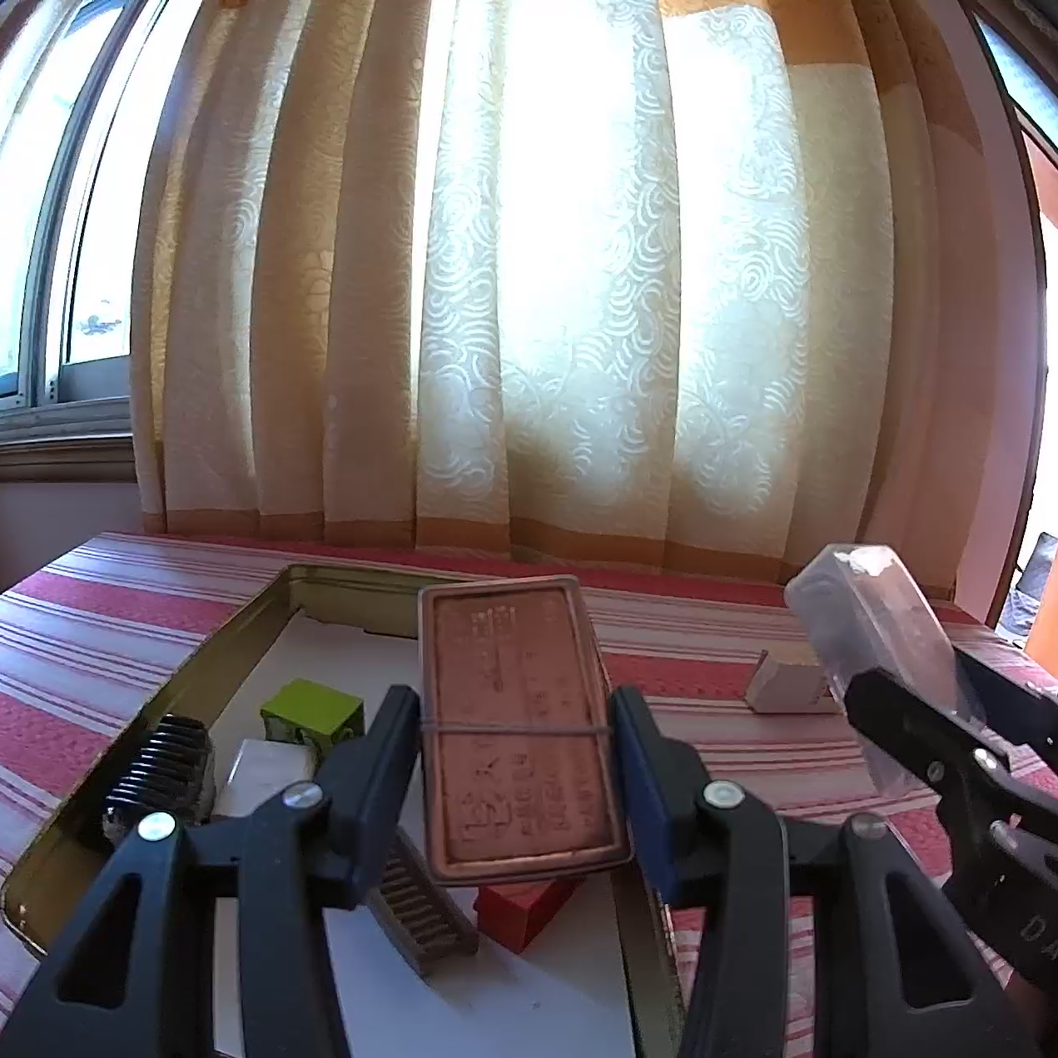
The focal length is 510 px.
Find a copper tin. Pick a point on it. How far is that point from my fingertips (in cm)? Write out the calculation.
Where the fingertips would meet: at (511, 702), depth: about 13.1 cm
Copper tin: at (524, 802), depth: about 9.7 cm
Forward = object depth - fingertip depth = 9.7 - 13.1 = -3.4 cm
Right of the fingertips: about 0.3 cm
Down from the fingertips: about 1.3 cm
Total distance = sqrt(forward^2 + right^2 + down^2) = sqrt((-3.4)^2 + 0.3^2 + 1.3^2) = 3.7 cm
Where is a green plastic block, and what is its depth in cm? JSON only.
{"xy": [307, 712], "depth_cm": 20.8}
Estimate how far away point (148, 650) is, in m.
0.279
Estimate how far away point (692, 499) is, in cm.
50.5
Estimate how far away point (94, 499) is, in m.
0.500
